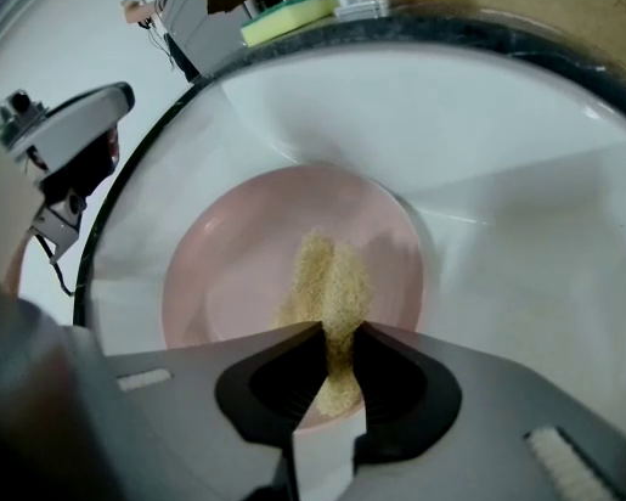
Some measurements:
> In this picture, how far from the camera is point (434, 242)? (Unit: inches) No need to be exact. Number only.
5
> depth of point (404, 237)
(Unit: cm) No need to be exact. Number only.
14
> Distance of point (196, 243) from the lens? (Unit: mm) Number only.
222
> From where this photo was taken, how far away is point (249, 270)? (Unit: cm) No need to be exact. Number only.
20
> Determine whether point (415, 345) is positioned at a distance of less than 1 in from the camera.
No
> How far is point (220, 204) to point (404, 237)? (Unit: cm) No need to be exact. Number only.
22
